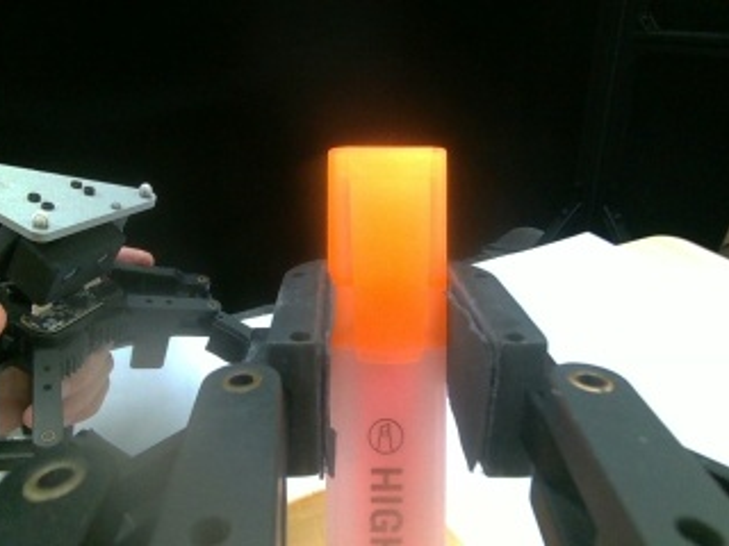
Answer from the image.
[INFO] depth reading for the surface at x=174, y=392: 358 mm
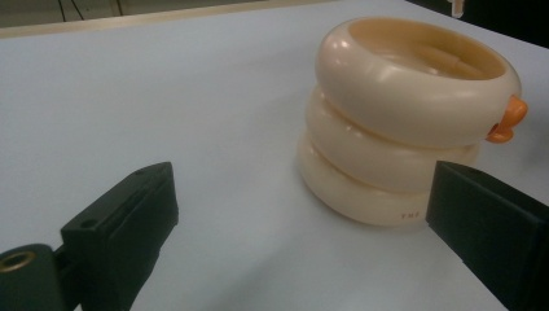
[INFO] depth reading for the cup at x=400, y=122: 124 mm
